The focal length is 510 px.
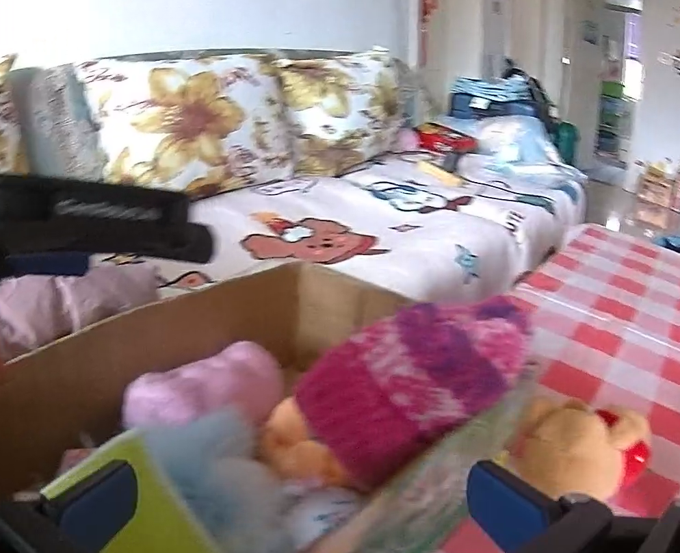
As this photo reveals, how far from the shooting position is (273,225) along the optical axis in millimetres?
1031

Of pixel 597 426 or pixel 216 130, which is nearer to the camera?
pixel 597 426

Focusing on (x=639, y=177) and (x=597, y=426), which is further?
(x=639, y=177)

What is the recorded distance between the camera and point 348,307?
367 millimetres

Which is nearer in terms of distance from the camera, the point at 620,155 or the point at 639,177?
the point at 639,177

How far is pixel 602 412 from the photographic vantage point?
0.28 m

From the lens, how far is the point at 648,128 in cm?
337.4

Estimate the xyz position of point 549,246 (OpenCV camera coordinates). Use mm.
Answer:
(555, -93, 1280)

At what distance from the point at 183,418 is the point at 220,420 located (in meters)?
0.04

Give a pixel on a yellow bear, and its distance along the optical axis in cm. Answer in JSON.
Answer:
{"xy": [574, 448], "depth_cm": 25.9}

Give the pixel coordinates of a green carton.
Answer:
(164, 530)

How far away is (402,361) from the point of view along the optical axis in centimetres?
20.0

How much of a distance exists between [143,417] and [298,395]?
11.2cm

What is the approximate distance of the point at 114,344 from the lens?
29.0cm

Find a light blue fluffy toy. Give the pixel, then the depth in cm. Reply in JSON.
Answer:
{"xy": [226, 462], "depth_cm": 22.3}

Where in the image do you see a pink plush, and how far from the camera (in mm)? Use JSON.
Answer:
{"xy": [205, 393], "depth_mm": 282}

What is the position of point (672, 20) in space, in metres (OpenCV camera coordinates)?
(2.556, -2.059, 2.954)

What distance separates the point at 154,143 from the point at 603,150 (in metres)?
4.71

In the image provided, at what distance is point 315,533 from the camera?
192 mm

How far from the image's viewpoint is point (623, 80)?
4.08 m

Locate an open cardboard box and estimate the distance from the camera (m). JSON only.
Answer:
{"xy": [144, 339], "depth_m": 0.306}

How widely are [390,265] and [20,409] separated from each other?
654mm
